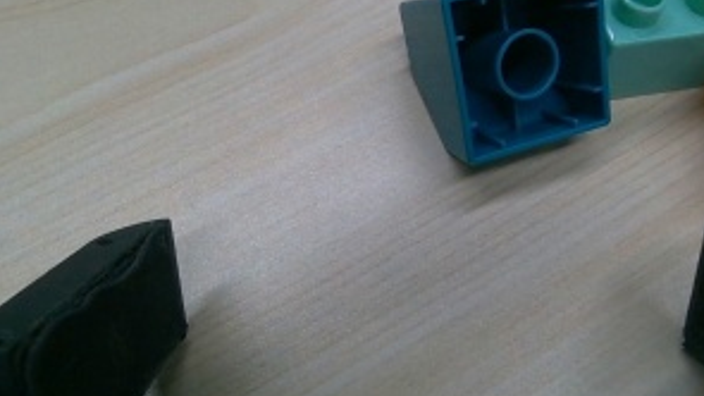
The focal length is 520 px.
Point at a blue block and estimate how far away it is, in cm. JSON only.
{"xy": [507, 44], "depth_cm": 9.7}
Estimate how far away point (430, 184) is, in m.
0.109
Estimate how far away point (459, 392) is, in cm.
9.1
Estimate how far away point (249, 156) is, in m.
0.113
